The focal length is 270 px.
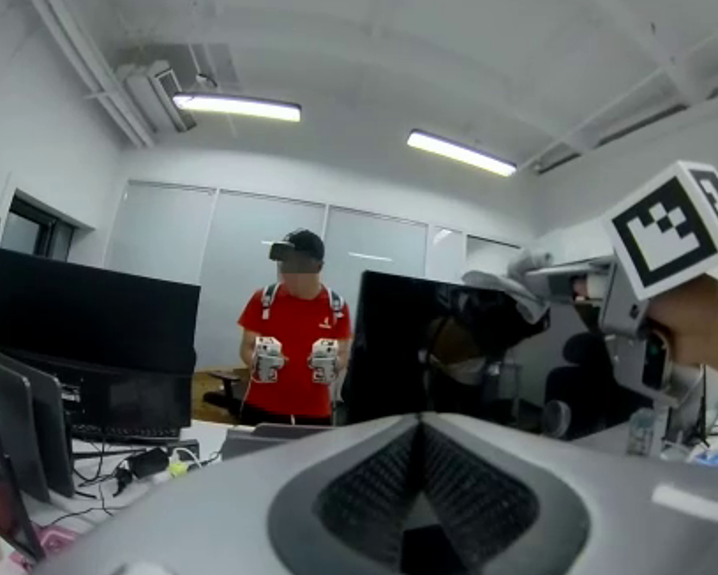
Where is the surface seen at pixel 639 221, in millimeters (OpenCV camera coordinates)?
(170, -42, 106)

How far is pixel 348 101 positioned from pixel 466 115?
1.432 m

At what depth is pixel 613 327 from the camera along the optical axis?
0.430ft

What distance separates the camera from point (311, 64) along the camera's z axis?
234.0 cm

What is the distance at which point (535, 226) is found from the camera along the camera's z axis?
3.247m

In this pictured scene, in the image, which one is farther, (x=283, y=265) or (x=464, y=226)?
(x=464, y=226)

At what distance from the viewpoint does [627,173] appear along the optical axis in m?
1.855

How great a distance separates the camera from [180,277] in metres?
2.548

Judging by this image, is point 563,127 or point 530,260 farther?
point 563,127

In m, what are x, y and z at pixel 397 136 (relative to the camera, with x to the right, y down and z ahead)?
(0.432, -1.894, 3.035)

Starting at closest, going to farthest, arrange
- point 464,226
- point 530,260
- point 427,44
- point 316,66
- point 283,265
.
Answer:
point 530,260, point 283,265, point 427,44, point 316,66, point 464,226

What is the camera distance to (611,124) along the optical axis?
1948 millimetres

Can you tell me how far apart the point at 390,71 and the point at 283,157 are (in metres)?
1.481

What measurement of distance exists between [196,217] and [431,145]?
2473 mm

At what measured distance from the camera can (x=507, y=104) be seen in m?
2.128

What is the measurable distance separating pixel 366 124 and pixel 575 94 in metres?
2.442

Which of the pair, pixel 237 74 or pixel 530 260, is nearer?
pixel 530 260

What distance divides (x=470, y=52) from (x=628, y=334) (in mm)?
2929

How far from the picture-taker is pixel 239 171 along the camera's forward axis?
2746mm

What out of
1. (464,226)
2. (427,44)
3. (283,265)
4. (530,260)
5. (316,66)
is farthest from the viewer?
(464,226)

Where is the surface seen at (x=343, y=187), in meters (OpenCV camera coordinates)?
(-0.197, -1.110, 2.890)

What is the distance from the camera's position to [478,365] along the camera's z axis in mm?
232

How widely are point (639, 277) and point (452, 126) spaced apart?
11.858 ft
